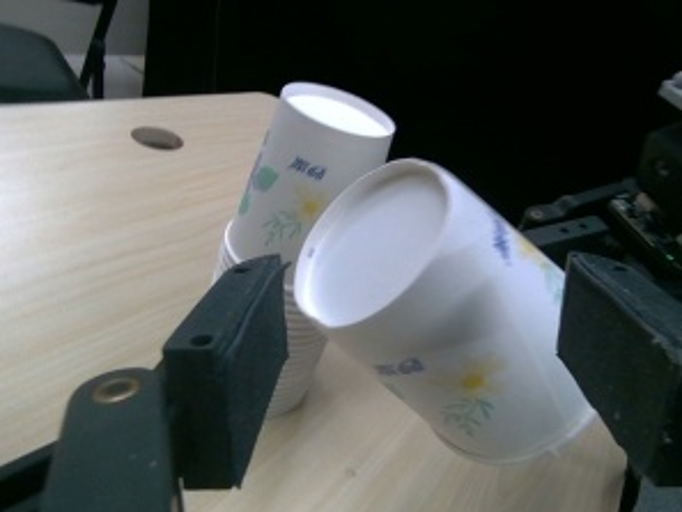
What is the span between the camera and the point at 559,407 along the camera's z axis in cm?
15.1

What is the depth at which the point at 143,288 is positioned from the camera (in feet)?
1.15

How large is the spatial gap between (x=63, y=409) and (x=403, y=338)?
0.694 ft

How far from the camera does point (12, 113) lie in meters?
0.47

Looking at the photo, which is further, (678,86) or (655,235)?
(655,235)

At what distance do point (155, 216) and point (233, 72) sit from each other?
1.16 metres

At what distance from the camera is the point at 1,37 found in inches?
43.83

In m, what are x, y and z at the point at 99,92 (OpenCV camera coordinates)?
(-0.522, -0.355, 1.121)

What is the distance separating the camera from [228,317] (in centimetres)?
7.7

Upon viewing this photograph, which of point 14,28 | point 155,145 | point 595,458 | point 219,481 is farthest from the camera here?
point 14,28

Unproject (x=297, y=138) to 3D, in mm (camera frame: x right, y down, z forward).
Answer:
(-18, -49, 210)

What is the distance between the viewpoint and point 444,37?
106.2 cm

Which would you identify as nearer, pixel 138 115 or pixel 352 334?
pixel 352 334

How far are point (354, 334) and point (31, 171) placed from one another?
380 millimetres

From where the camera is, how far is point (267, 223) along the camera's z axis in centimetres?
22.9

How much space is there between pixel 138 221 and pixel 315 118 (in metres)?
0.25

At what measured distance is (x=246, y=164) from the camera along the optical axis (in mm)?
540

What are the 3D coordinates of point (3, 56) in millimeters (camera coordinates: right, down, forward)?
(-680, -404, 1053)

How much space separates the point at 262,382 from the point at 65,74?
47.95 inches

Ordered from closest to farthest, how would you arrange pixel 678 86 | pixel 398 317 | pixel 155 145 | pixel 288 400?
pixel 398 317 → pixel 678 86 → pixel 288 400 → pixel 155 145

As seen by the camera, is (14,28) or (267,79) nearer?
(14,28)

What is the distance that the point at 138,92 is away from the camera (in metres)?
1.89

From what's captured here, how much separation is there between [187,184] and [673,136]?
39.5cm
